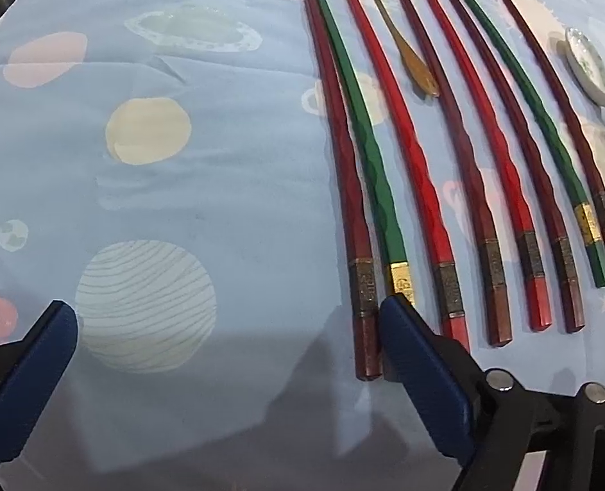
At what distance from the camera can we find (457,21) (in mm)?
199

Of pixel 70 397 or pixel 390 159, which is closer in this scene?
pixel 70 397

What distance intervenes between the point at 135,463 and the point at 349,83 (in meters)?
0.170

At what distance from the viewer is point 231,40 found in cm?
16.8

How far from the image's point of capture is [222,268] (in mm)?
130

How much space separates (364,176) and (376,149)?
0.014m

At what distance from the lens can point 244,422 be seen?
0.371ft

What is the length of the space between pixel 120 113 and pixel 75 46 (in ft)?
0.199

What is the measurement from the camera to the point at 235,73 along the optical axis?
0.161 metres

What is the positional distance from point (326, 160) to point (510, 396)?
0.107 m

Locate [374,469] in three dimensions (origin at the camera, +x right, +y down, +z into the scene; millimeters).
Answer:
(27, 73, 112)

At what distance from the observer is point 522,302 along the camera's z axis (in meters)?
0.139

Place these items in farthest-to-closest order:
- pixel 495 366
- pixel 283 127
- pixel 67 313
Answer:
pixel 283 127, pixel 495 366, pixel 67 313

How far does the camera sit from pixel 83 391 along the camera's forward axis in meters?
0.108

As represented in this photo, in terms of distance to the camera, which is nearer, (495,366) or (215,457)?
(215,457)

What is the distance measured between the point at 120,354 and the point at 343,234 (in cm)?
8.6

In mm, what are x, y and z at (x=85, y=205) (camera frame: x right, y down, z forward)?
(-80, -13, 130)

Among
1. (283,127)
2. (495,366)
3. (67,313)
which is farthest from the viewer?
(283,127)

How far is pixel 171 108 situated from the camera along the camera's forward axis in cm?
15.0

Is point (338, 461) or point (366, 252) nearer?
point (338, 461)

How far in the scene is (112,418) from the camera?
106 millimetres

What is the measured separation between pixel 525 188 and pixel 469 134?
0.120 ft

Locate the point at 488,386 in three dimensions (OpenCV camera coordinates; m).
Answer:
(0.043, 0.033, 0.079)
